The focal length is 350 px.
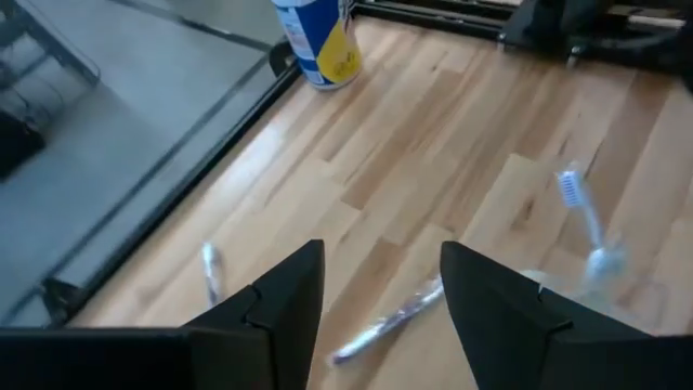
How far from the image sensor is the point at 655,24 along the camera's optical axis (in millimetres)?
489

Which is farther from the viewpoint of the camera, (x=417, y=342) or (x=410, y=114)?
(x=410, y=114)

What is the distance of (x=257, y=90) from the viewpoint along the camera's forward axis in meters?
2.05

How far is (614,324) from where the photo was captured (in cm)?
6.0

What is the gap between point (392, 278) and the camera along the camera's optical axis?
0.43 metres

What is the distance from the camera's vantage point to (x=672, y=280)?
0.35 metres

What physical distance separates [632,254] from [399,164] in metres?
0.29

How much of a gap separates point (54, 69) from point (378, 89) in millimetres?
3409

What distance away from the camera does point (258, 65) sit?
2176 millimetres

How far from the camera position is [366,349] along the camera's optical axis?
393 mm

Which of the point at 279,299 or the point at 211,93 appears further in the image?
the point at 211,93

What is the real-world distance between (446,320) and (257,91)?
1926 millimetres

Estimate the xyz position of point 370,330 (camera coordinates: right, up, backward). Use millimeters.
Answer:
(25, -151, -395)

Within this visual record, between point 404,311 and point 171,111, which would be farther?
point 171,111

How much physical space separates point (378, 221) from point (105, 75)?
2.98m

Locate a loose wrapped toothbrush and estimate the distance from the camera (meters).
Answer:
(379, 330), 0.392 meters

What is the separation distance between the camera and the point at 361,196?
498 millimetres

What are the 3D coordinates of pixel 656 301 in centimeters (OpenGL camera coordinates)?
(30.9, -10.5, -34.8)
